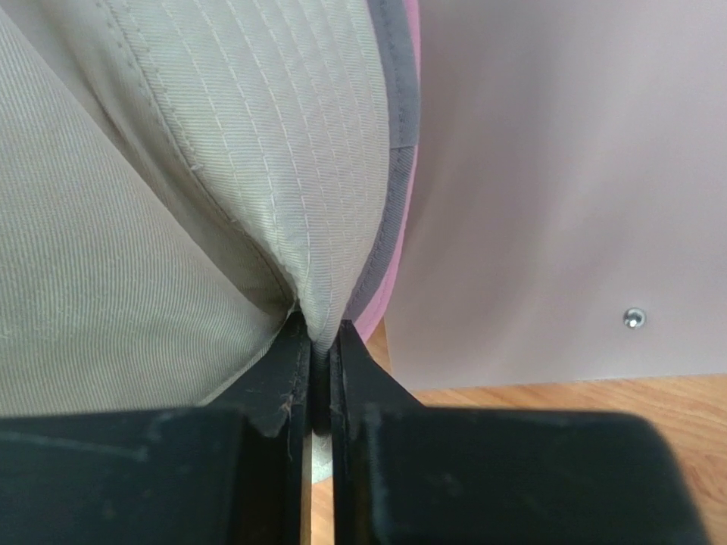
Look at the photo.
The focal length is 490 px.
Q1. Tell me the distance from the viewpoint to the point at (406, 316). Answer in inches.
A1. About 9.9 in.

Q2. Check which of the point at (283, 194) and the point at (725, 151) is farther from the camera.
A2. The point at (725, 151).

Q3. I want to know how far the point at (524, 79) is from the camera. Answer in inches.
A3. About 8.8 in.

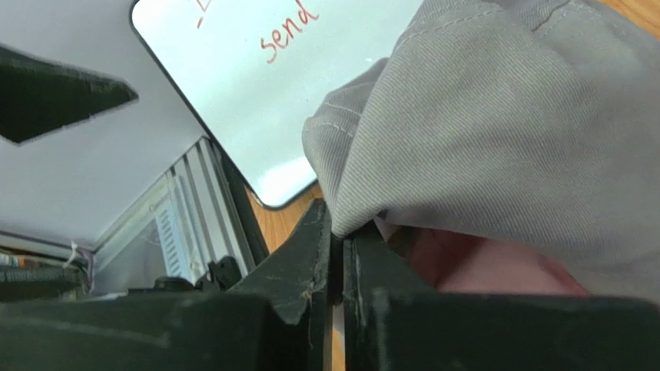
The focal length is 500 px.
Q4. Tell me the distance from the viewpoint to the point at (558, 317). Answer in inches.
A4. About 1.3 in.

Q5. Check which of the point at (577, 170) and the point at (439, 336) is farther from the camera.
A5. The point at (577, 170).

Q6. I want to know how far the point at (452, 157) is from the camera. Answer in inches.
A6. About 4.9 in.

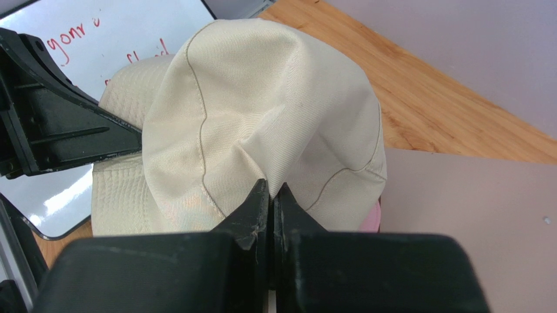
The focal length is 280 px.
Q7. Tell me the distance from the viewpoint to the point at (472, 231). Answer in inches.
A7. About 14.8 in.

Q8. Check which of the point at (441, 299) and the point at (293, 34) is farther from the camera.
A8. The point at (293, 34).

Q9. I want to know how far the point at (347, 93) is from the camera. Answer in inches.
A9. About 5.9 in.

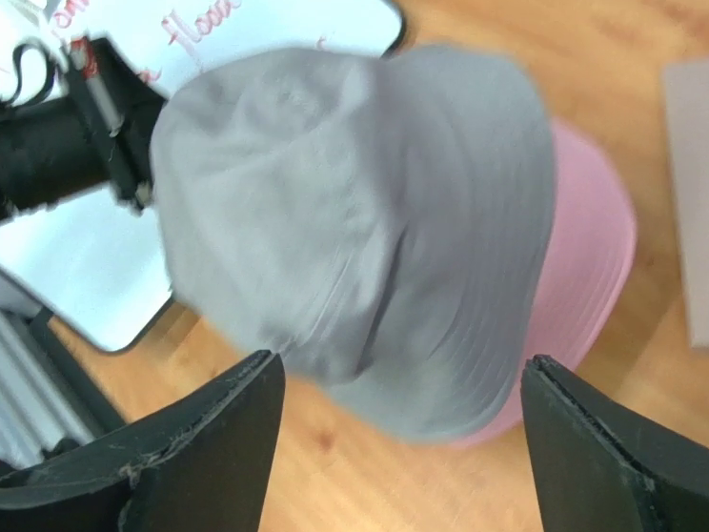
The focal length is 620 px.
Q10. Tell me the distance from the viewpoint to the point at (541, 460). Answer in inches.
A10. About 4.4 in.

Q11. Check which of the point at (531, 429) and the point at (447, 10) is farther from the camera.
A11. The point at (447, 10).

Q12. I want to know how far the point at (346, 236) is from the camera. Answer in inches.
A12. About 9.0 in.

